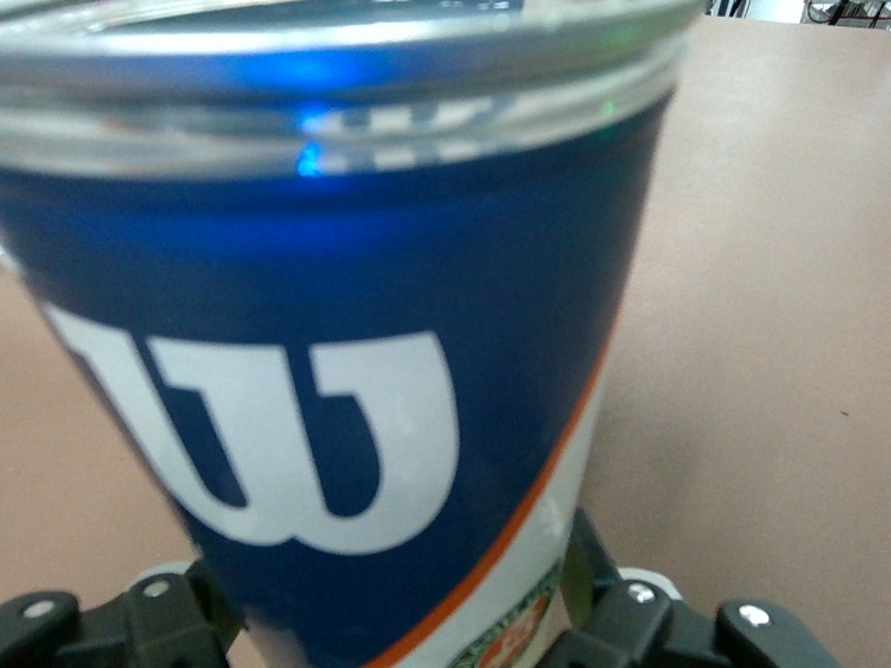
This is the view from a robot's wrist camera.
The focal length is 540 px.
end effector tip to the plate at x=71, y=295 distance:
Not in frame.
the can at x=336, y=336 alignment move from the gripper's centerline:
Left: 1cm; up: 7cm.
